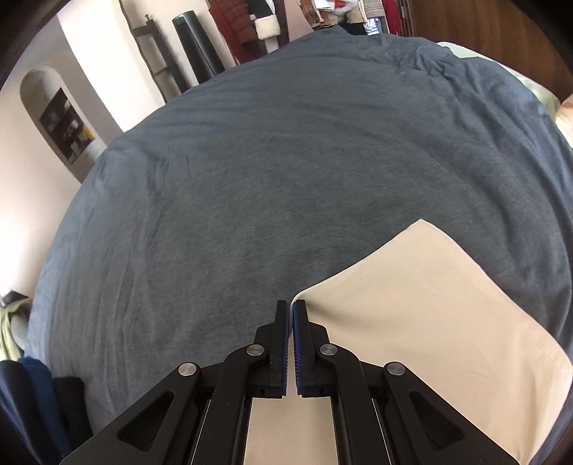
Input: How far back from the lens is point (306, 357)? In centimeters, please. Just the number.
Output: 7.5
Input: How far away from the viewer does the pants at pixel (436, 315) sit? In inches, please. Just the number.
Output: 4.5
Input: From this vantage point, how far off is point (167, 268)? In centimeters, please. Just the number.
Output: 19.7
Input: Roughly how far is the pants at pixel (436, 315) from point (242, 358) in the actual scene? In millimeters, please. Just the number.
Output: 118
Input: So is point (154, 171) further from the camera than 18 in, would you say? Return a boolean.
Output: False
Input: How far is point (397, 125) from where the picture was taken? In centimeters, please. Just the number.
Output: 22.8
